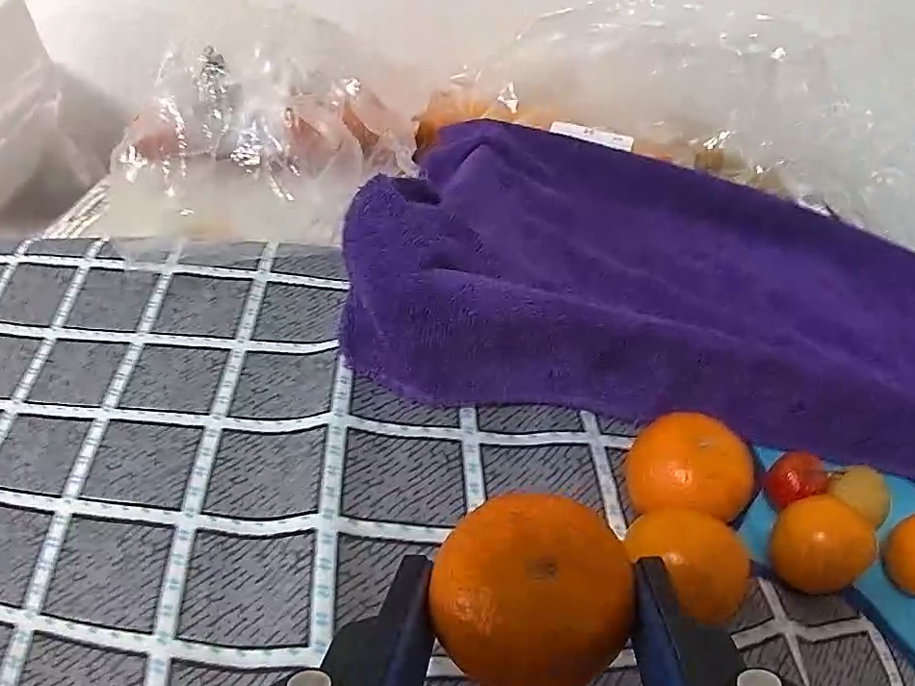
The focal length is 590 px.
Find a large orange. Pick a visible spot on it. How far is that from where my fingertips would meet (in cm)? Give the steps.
Where the fingertips would meet: at (530, 575), depth ≈ 13.1 cm
Large orange: at (533, 576), depth ≈ 10.0 cm
Ahead = object depth - fingertip depth = 10.0 - 13.1 = -3.1 cm
Right of the fingertips ≈ 0.0 cm
Down from the fingertips ≈ -0.8 cm
Distance = √(ahead² + right² + down²) = √((-3.1)² + 0.0² + (-0.8)²) = 3.2 cm
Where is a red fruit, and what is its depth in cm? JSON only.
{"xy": [795, 476], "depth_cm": 18.3}
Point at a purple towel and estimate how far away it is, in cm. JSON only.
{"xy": [543, 267], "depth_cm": 24.2}
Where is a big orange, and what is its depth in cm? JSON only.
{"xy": [704, 554], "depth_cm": 14.1}
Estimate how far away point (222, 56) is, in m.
0.265
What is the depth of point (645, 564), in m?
0.110
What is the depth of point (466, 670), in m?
0.100
